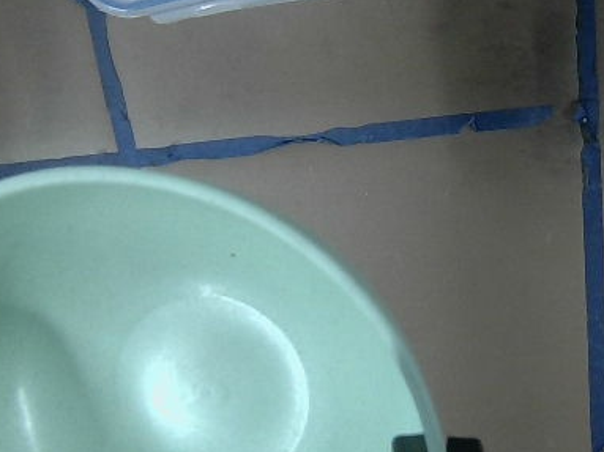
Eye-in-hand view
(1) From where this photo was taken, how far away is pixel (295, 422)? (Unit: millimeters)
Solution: 198
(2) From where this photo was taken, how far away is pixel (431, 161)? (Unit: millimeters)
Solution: 370
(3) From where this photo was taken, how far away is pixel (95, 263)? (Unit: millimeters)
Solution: 182
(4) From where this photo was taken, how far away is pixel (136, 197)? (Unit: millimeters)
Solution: 159
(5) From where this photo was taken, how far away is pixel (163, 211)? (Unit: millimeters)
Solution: 165
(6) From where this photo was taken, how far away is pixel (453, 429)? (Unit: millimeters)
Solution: 411
